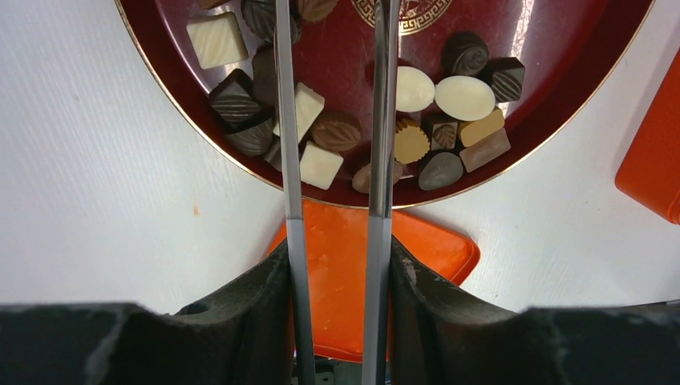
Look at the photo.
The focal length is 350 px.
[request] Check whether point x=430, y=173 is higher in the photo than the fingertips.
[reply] Yep.
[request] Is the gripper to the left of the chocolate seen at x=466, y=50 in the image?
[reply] Yep.
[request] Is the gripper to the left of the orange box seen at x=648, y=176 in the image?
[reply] Yep.
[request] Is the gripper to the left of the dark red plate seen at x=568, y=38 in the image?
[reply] Yep.
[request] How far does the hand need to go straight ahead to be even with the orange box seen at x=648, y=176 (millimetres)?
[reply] Roughly 108 millimetres.
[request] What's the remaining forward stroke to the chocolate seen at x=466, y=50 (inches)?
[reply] 4.8 inches from the fingertips.
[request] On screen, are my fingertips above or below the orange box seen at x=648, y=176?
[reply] The fingertips appear below the orange box seen at x=648, y=176 in the picture.
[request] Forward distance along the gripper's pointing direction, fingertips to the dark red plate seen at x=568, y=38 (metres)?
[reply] 0.149 metres more.
